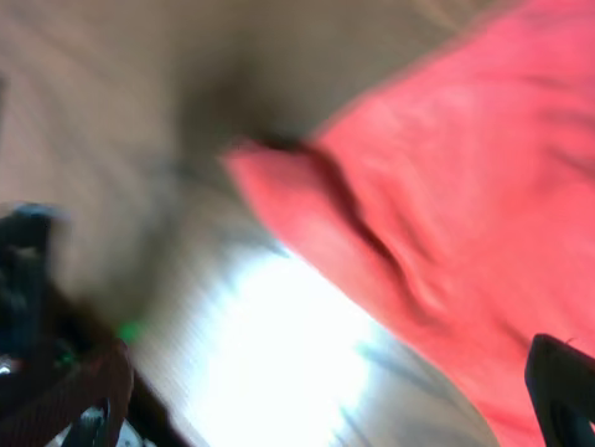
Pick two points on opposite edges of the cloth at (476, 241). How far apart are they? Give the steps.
Real size ≈ 24.9 cm
Endpoints: (476, 31), (476, 404)
Apparent size = 404 - 31 = 373 px
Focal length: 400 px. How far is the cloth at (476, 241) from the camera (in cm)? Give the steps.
Depth = focal length × real size / apparent size = 400 × 24.9 / 373 = 26.7 cm
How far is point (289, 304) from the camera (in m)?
0.312
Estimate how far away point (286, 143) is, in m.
0.301
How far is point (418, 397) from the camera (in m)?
0.290
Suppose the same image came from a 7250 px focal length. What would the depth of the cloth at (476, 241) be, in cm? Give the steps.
Depth = focal length × real size / apparent size = 7250 × 24.9 / 373 = 484.0 cm
